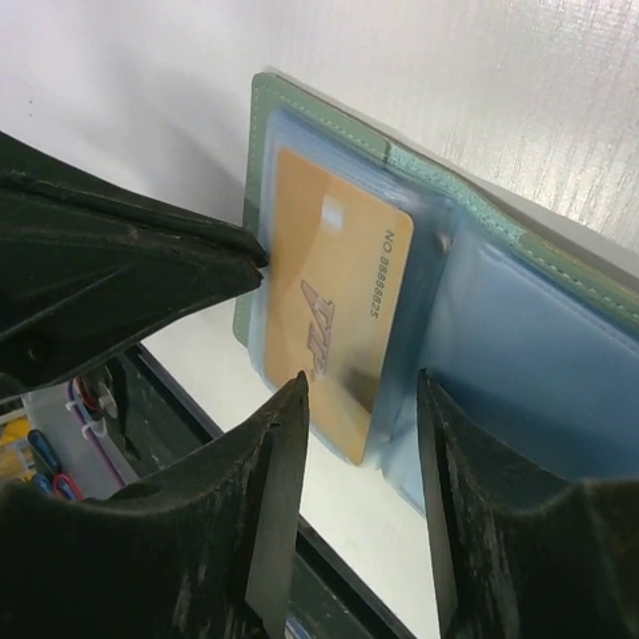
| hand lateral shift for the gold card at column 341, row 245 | 0.2 inches to the left |
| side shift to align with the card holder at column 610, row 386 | 2.0 inches to the right |
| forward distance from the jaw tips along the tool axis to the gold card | 1.0 inches |
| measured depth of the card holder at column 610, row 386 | 4.2 inches |
